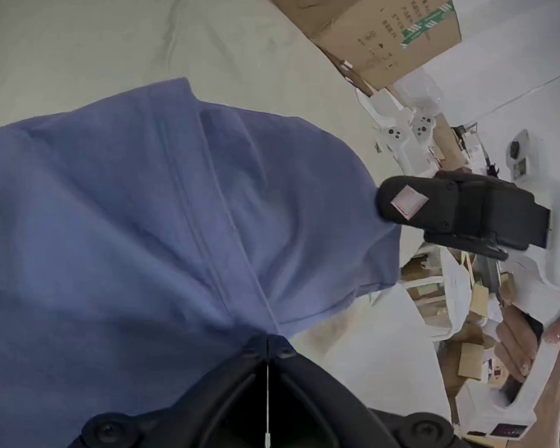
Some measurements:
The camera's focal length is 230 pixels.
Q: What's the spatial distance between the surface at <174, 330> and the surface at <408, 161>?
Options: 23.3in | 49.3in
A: 23.3in
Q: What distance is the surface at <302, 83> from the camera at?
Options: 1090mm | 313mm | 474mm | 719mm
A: 313mm
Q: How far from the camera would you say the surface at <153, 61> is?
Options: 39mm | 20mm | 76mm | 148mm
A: 148mm
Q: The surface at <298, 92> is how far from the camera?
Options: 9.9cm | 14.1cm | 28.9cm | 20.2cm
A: 28.9cm
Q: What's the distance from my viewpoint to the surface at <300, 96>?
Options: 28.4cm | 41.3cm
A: 28.4cm
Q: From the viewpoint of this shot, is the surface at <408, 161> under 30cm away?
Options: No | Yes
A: No
